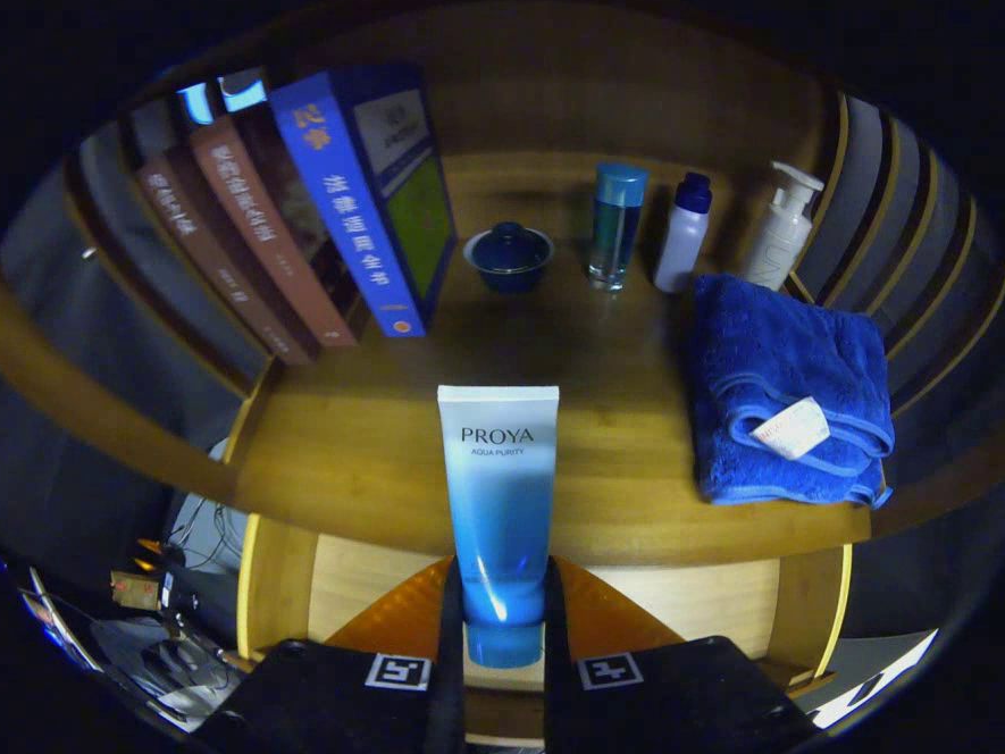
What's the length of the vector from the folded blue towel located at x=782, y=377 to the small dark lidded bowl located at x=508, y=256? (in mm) 233 mm
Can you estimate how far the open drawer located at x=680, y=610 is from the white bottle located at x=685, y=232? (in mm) 369 mm
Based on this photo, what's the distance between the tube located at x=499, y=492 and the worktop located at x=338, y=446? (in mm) 206 mm
